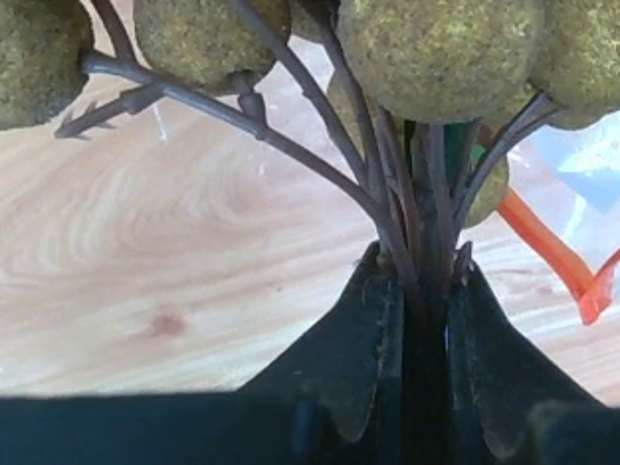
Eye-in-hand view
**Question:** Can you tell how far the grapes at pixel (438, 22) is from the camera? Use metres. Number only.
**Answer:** 0.089

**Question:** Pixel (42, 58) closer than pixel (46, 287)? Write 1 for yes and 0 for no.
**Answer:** 1

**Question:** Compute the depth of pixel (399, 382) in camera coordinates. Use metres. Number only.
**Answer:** 0.086

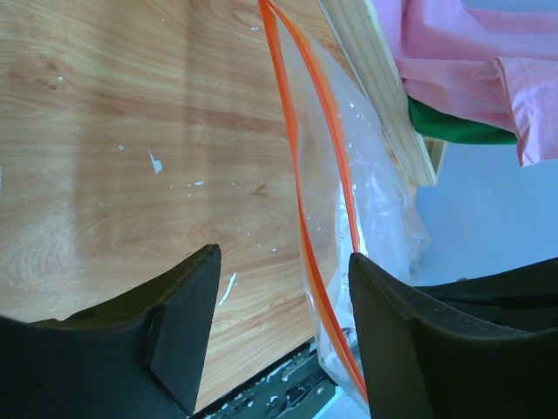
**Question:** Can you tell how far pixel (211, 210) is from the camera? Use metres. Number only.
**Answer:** 0.296

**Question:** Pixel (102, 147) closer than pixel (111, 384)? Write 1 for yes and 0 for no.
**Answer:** 0

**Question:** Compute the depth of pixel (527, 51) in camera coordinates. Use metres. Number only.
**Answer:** 0.443

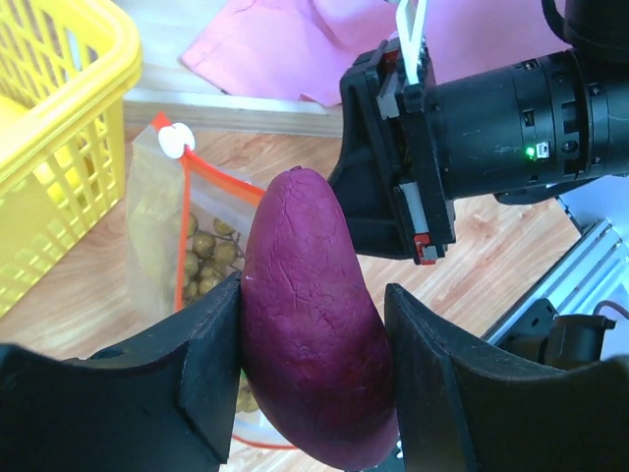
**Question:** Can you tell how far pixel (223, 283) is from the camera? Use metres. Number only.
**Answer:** 0.132

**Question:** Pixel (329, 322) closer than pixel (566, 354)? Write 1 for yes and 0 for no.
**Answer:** 1

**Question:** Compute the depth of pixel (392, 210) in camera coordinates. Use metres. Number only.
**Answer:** 0.189

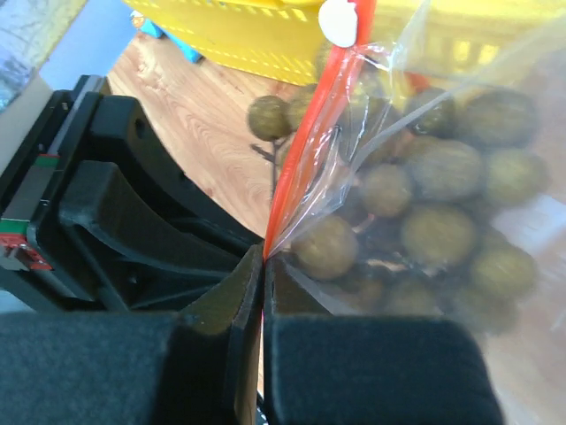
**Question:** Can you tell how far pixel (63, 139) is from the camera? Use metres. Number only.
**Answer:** 0.106

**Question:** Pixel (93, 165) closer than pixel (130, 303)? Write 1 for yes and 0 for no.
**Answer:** 1

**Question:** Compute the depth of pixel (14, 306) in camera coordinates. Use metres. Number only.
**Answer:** 0.116

